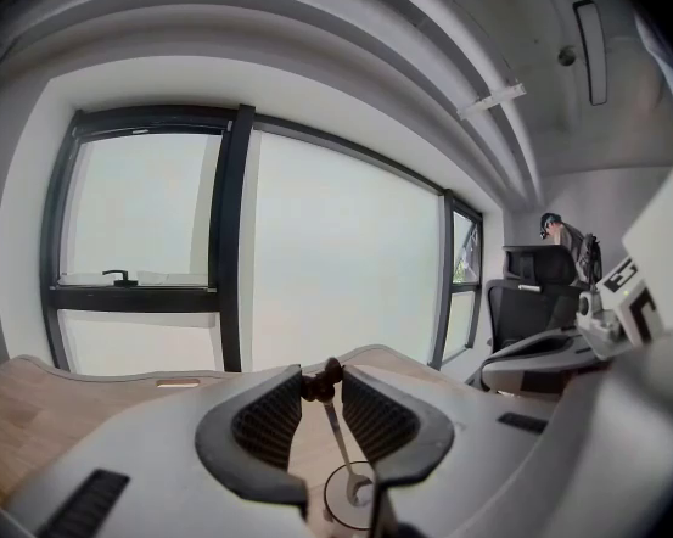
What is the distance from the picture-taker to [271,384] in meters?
0.07

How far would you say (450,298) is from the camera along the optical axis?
155.9cm

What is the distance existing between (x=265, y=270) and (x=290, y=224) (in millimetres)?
261

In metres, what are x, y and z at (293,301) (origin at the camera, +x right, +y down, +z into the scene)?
(-0.216, 0.165, 0.906)

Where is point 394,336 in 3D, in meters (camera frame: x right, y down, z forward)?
(0.443, 0.503, 1.307)

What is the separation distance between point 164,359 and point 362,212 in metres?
1.31

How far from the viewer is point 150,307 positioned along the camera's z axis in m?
0.53

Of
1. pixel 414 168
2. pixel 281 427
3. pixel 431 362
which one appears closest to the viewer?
pixel 281 427

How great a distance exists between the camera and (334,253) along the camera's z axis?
1017 mm

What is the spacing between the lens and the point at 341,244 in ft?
3.42

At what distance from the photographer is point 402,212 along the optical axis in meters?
1.30

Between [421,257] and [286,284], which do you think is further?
[421,257]

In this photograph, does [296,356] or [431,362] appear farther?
[431,362]

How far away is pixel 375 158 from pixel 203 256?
44.75 inches

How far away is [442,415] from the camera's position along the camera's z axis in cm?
4.6

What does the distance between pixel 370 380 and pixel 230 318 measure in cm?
74.4

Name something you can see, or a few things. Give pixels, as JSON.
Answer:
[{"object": "black office chair", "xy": [538, 306]}, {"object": "round white cup", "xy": [343, 510]}, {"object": "thin metal spoon", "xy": [336, 441]}]

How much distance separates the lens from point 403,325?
4.435ft
